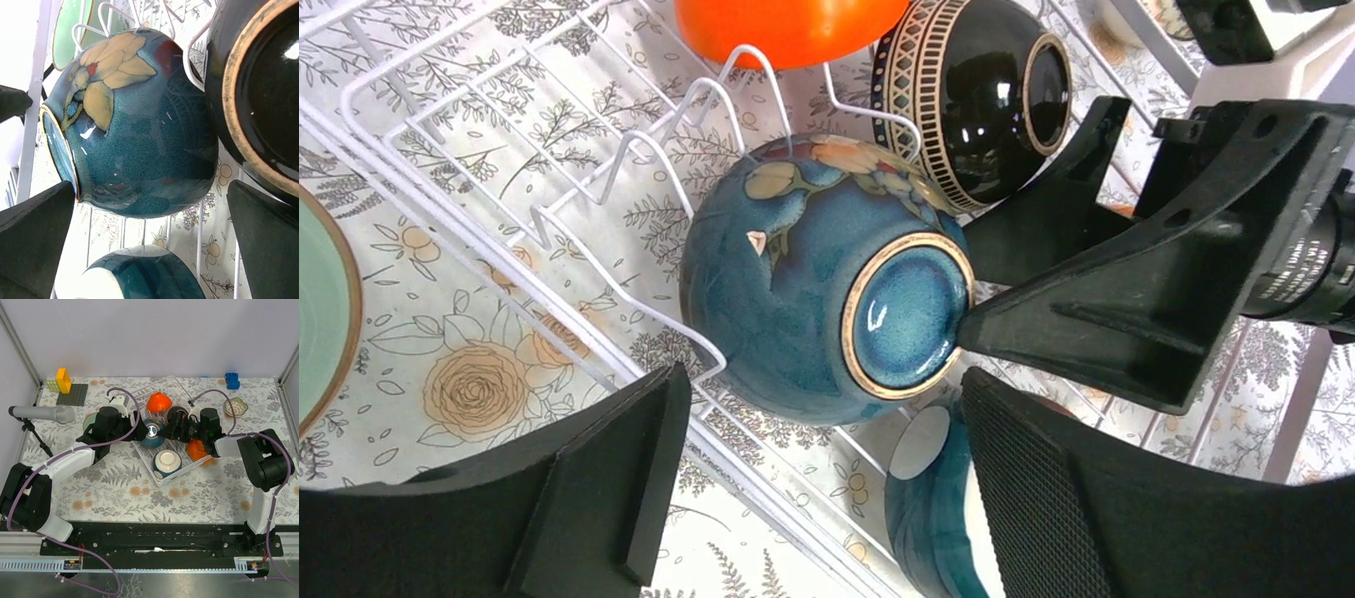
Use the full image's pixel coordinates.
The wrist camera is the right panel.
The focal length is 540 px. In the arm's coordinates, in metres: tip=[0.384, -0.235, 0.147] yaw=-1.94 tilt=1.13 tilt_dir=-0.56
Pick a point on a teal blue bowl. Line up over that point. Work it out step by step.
Teal blue bowl: at (791, 287)
Where the gripper would land: (781, 381)
Gap right in the picture ≈ -0.003 m
Gap up in the picture ≈ 0.029 m
Picture right, in the arm's axes = (cos(yaw), sin(yaw)) = (cos(-1.94), sin(-1.94)) = (-0.361, -0.933)
Picture up, in the arm's axes = (-sin(yaw), cos(yaw)) = (0.933, -0.361)
Move = gap right × picture right + gap up × picture up = -0.003 × (-0.361, -0.933) + 0.029 × (0.933, -0.361) = (0.028, -0.008) m
New position = tip + move = (0.384, -0.235) + (0.028, -0.008) = (0.412, -0.243) m
Distance to move = √(0.028² + (-0.008)²) = 0.029 m
Lined up already (within 0.02 m)? 0.029 ≥ 0.02, so no
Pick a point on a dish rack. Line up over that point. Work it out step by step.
Dish rack: at (567, 206)
Where the gripper would land: (781, 381)
Gap right in the picture ≈ -0.081 m
Gap up in the picture ≈ 0.088 m
Picture right, in the arm's axes = (cos(yaw), sin(yaw)) = (cos(-1.94), sin(-1.94)) = (-0.361, -0.933)
Picture up, in the arm's axes = (-sin(yaw), cos(yaw)) = (0.933, -0.361)
Move = gap right × picture right + gap up × picture up = -0.081 × (-0.361, -0.933) + 0.088 × (0.933, -0.361) = (0.111, 0.044) m
New position = tip + move = (0.384, -0.235) + (0.111, 0.044) = (0.495, -0.191) m
Distance to move = √(0.111² + 0.044²) = 0.119 m
Lined up already (within 0.02 m)? 0.119 ≥ 0.02, so no
